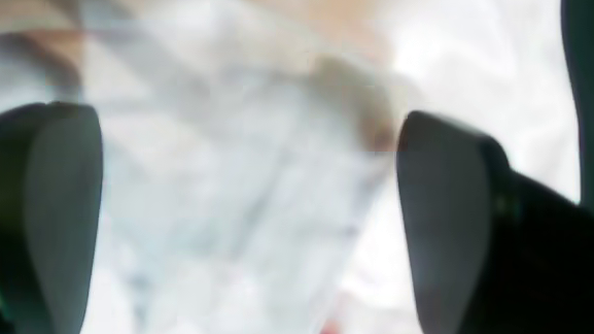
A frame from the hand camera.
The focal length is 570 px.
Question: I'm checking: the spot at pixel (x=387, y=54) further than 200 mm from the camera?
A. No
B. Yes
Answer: A. No

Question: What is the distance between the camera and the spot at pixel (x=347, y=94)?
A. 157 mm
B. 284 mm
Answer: A. 157 mm

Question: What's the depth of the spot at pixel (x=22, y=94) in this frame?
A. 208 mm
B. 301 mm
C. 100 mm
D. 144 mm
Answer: D. 144 mm

